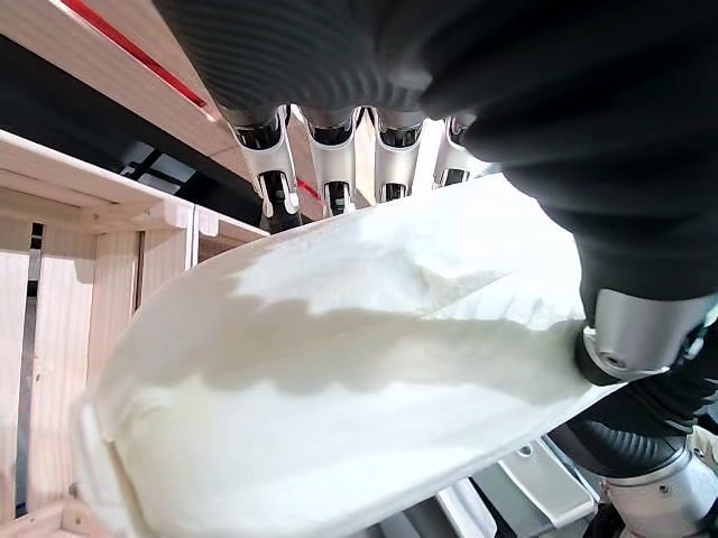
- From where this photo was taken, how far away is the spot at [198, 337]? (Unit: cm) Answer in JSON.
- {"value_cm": 10.3}
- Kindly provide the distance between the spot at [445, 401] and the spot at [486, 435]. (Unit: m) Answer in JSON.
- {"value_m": 0.015}
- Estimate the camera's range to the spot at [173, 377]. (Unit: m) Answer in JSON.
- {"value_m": 0.100}
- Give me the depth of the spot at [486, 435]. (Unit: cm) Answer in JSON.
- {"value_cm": 10.3}
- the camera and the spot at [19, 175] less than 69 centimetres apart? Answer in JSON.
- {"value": true}
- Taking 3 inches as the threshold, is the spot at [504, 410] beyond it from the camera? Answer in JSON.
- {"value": true}
